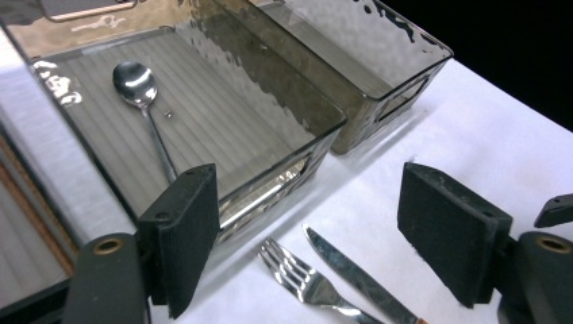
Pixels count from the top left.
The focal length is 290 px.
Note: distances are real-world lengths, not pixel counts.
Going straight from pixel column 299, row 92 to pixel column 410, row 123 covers 171 millimeters.
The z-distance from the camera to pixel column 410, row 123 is 343 millimeters.
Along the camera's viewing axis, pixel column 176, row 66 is 314 millimeters out.
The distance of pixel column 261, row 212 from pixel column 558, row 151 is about 394 millimeters.
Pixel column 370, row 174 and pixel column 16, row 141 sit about 299 millimeters from each other.
